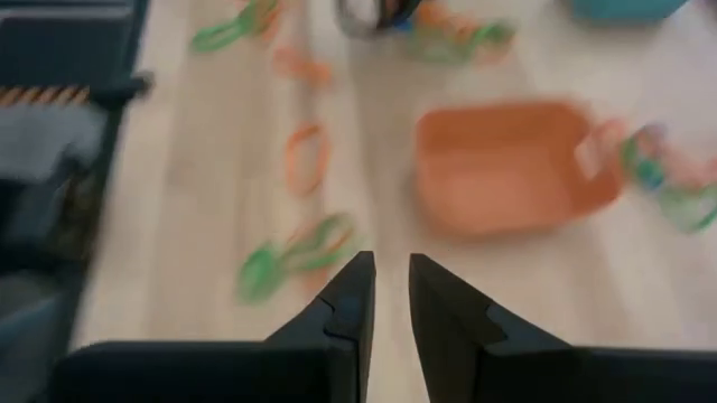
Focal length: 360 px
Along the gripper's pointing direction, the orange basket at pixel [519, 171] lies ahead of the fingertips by 9.3 in.
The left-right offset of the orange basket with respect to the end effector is 5.5 in to the right.
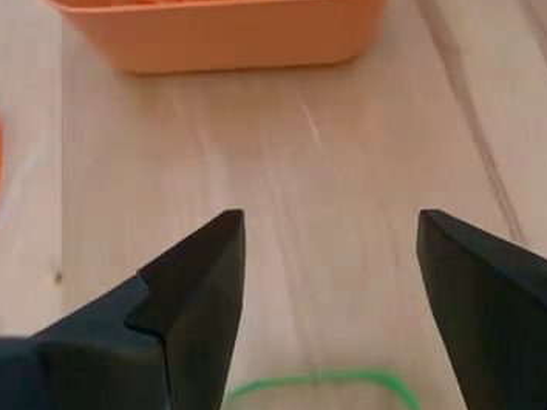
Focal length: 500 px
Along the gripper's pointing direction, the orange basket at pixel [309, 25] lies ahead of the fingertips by 4.5 in.
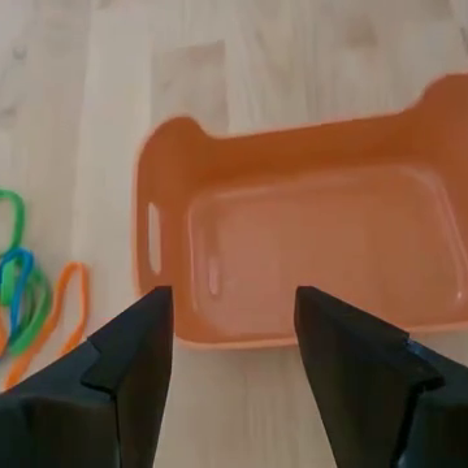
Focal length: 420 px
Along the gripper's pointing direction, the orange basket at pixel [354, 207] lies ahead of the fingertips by 4.3 in.
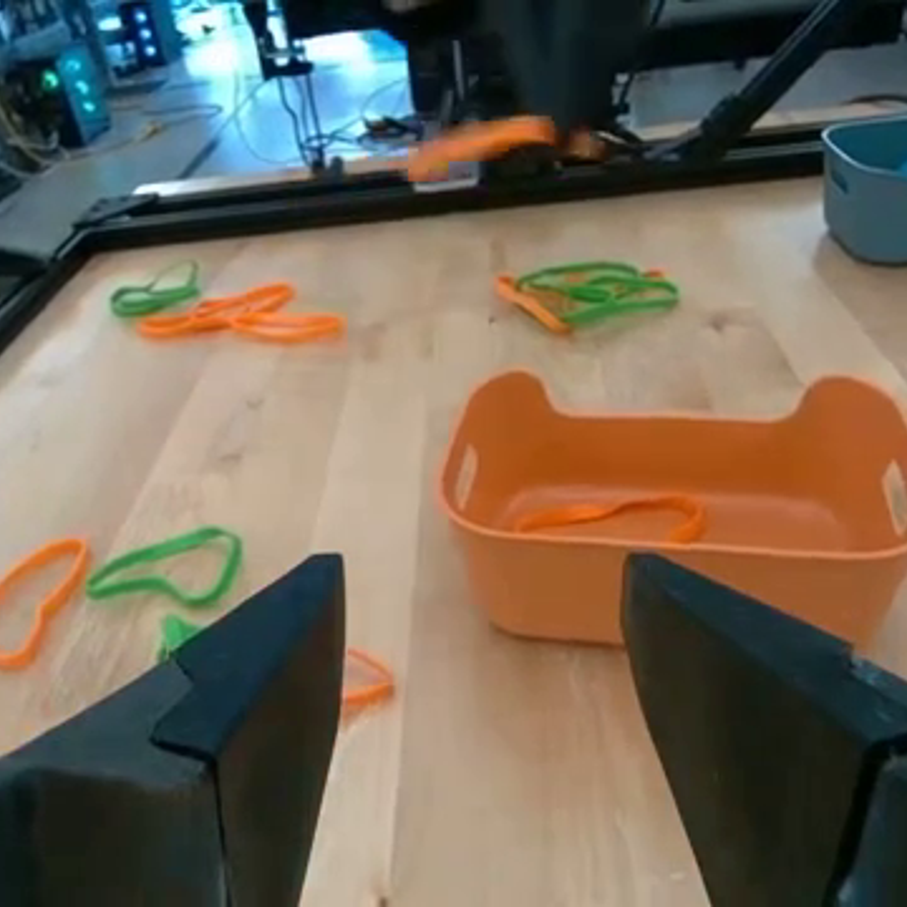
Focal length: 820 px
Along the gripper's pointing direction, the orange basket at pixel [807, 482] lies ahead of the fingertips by 7.9 in.
